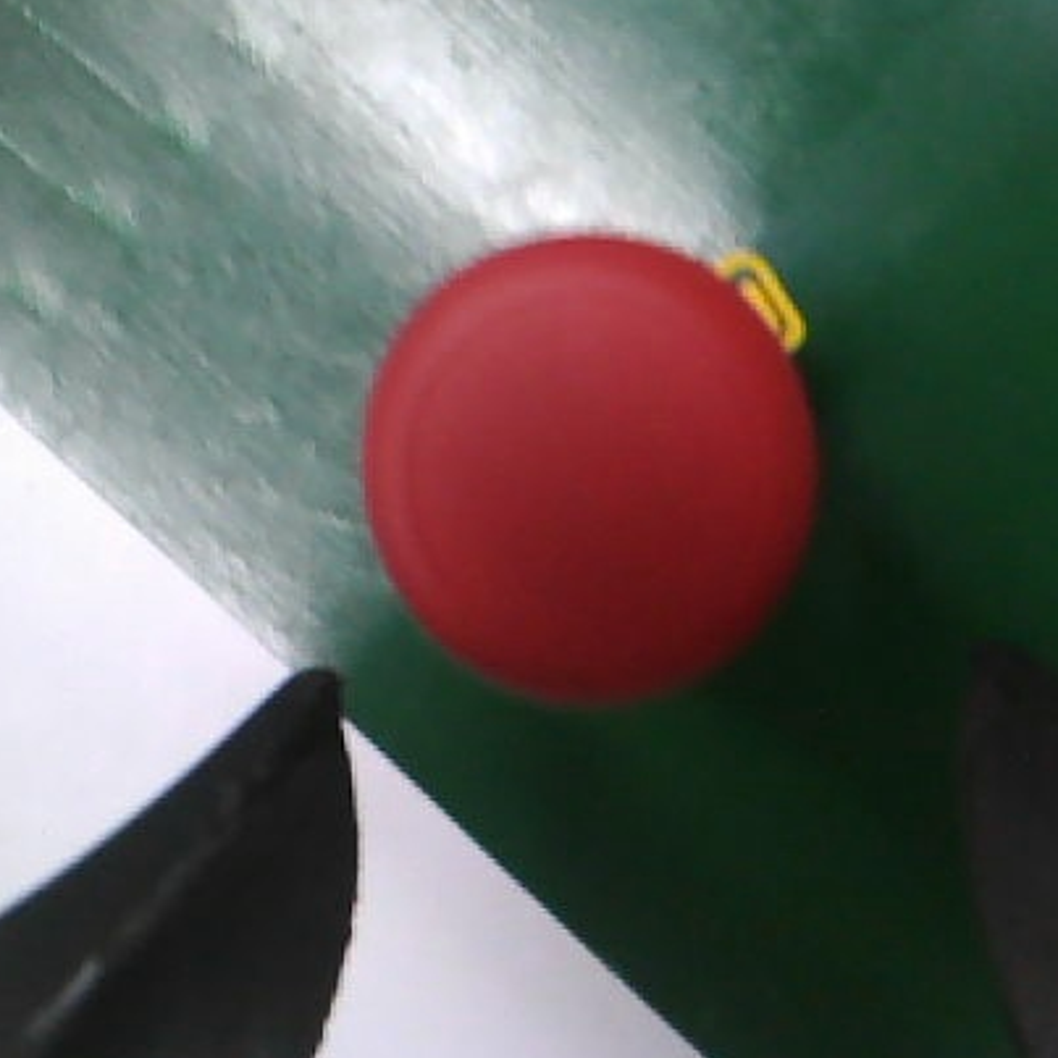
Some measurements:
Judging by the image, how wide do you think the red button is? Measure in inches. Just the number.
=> 1.7
